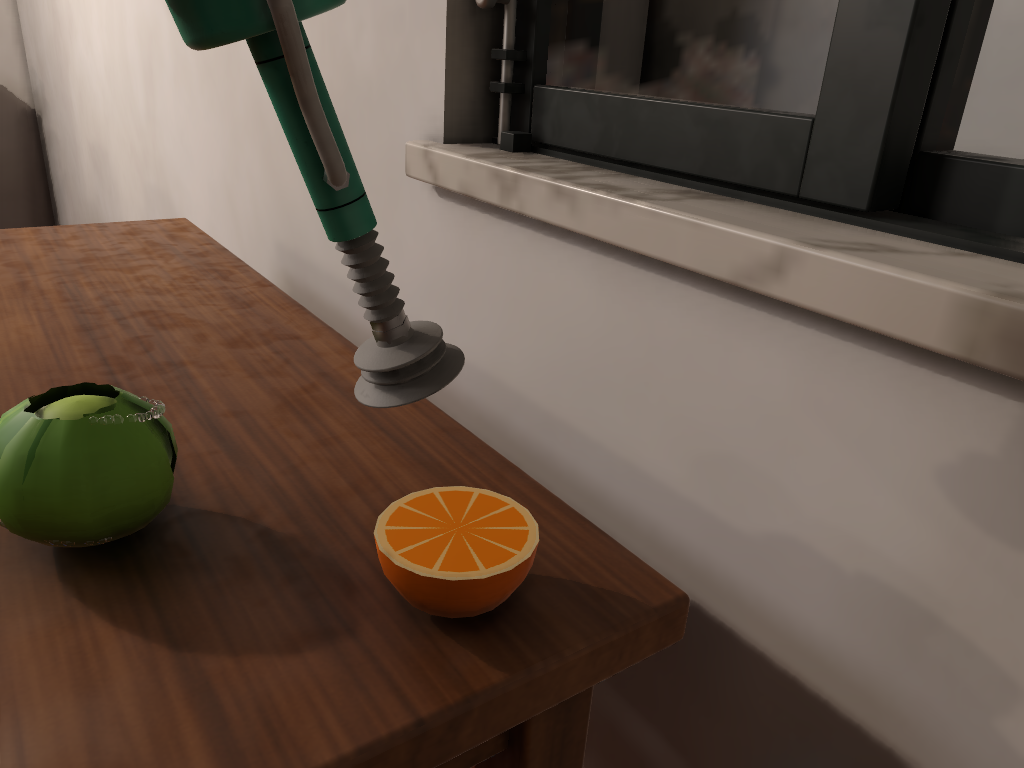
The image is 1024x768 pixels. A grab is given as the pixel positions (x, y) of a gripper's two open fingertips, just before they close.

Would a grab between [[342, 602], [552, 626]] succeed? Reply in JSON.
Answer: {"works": true}

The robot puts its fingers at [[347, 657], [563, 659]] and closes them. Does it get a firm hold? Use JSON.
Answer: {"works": false, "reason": "slips"}

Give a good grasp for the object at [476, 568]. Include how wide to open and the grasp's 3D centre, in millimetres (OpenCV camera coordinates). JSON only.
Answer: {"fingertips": [[354, 576], [555, 581]], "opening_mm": 90, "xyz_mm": [-25, 87, 348]}

